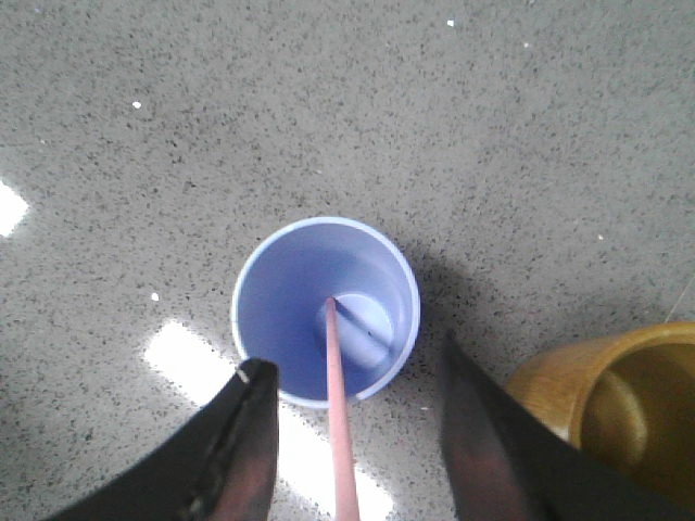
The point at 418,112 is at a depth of 13.9 inches.
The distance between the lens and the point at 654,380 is 9.6 inches.
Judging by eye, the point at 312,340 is 12.2 inches from the camera.
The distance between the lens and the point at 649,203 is 12.6 inches.
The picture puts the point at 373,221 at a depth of 13.3 inches.
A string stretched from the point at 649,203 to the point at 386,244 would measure 7.6 inches.
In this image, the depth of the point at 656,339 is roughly 7.1 inches.
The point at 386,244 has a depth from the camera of 8.7 inches.
